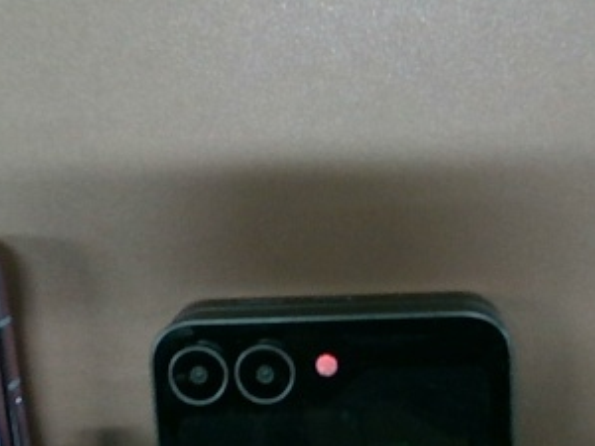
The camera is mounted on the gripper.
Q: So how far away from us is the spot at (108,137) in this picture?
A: Approximately 6.3 inches.
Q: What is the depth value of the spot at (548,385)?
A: Approximately 6.3 inches.
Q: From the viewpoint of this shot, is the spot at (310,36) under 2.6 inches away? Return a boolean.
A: False
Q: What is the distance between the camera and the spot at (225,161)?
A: Approximately 6.3 inches.
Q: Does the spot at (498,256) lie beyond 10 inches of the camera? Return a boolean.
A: False
